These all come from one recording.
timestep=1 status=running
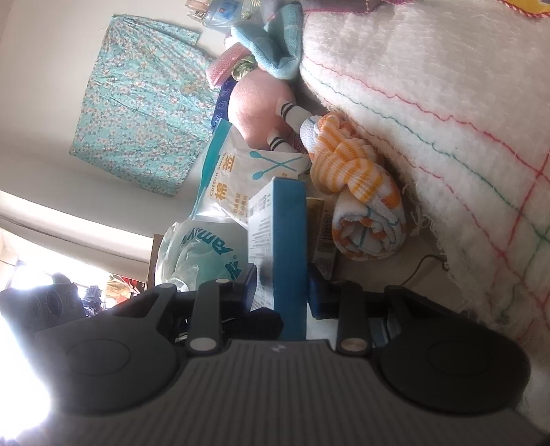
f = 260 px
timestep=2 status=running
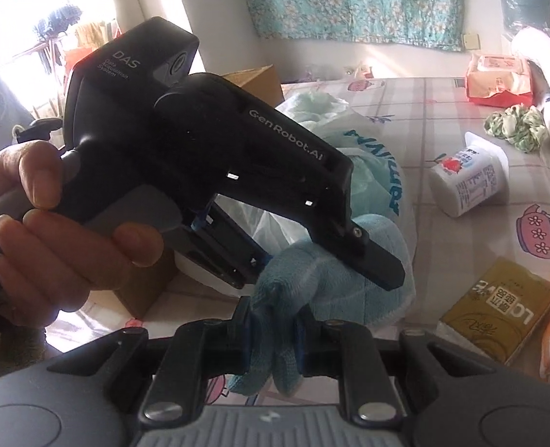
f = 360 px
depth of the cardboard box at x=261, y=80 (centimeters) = 48.0
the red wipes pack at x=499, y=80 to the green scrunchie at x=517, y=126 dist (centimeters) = 15.0
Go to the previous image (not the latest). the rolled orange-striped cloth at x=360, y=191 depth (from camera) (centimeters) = 12.0
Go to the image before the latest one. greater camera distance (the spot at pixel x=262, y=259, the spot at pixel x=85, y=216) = spot at pixel x=85, y=216
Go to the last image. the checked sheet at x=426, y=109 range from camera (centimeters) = 52.2
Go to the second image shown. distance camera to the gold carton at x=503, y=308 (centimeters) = 18.8
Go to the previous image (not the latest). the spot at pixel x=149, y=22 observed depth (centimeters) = 129.1
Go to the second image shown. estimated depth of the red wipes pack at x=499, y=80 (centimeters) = 44.8
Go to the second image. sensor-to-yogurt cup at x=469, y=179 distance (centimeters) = 28.6
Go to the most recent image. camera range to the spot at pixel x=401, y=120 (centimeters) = 51.0
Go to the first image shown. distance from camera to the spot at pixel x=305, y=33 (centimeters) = 18.9
